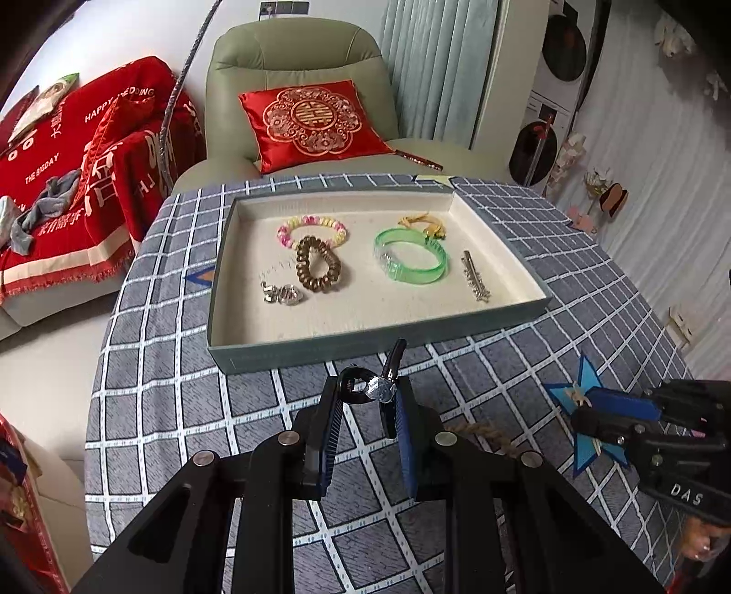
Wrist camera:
Looking through the camera, the spot at pixel 212,449 is about 14.5 centimeters away.
Looking through the camera, the spot at pixel 323,477 is about 7.0 centimeters away.
Looking through the camera, the spot at pixel 322,285 is about 23.1 centimeters away.
Looking through the camera, the spot at pixel 261,456 is about 6.9 centimeters away.
Looking through the camera, the spot at pixel 417,185 is about 43.6 centimeters away.
Looking through the camera, the spot at pixel 366,553 is about 11.6 centimeters away.
Measured in 3D, the distance from the spot at pixel 323,477 to the spot at pixel 322,285 is 17.7 centimeters.
Seen from the camera, the spot at pixel 411,152 lies at a depth of 81.2 centimeters.
